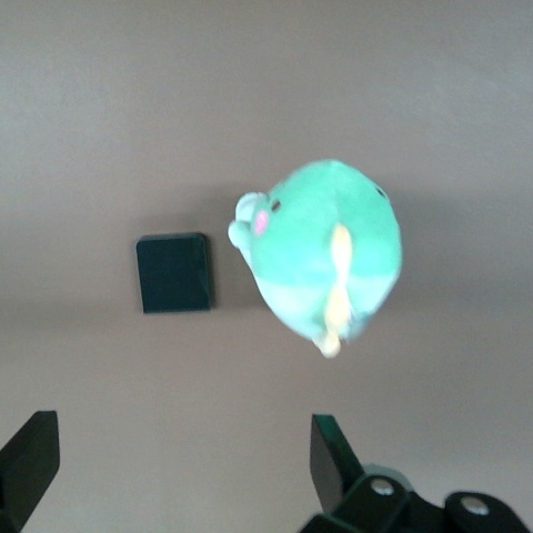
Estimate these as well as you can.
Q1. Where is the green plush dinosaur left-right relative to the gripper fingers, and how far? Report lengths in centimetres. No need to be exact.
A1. right by 7 cm

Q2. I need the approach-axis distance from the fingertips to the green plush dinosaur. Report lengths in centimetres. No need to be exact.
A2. 11 cm

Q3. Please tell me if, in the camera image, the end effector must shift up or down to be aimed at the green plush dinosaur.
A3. up

